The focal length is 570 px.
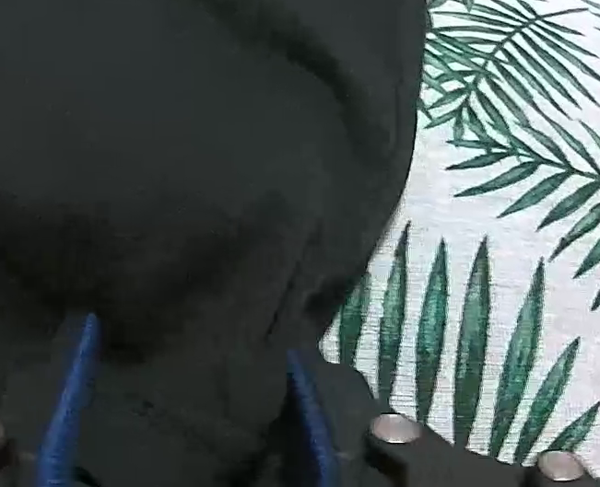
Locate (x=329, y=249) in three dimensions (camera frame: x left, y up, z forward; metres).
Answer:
(-0.007, -0.001, 0.130)

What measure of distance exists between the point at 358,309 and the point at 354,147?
43 mm

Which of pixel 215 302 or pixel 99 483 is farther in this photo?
pixel 215 302

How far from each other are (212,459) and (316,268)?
48 millimetres

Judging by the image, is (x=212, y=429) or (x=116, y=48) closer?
(x=212, y=429)

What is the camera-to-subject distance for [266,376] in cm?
10.9

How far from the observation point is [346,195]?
5.45 inches

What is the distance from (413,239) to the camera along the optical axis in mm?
143

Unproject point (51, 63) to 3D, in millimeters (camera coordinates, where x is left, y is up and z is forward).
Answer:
(63, 46, 130)

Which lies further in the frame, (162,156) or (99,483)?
(162,156)

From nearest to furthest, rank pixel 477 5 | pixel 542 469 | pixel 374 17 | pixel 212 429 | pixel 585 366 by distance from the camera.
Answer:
pixel 542 469 → pixel 212 429 → pixel 585 366 → pixel 374 17 → pixel 477 5

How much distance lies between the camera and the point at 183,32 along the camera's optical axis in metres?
0.144

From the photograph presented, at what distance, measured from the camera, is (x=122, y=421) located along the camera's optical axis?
0.101 metres

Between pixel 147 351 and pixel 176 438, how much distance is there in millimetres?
20

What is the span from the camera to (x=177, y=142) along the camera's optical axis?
125 mm

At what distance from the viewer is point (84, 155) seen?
118 mm

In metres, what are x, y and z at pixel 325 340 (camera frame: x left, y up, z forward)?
(-0.006, -0.022, 0.127)

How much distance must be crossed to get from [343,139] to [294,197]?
0.027 metres

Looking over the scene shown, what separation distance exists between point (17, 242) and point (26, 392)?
0.134 feet

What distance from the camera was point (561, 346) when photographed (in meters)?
0.127

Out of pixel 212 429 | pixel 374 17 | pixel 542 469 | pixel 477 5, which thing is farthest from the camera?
pixel 477 5

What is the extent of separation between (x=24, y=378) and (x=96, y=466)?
0.074 ft

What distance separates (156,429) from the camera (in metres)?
0.102
